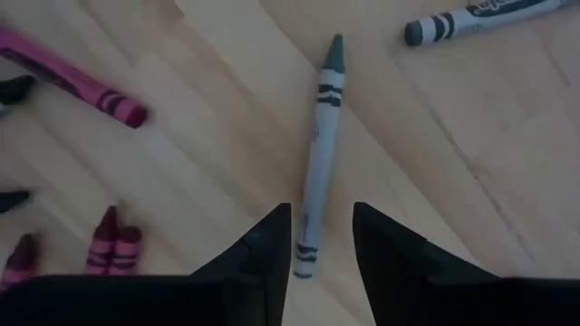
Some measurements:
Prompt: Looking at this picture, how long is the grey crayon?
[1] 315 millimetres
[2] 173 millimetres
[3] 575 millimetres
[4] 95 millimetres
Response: [4]

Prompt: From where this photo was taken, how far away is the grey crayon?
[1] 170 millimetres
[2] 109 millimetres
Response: [2]

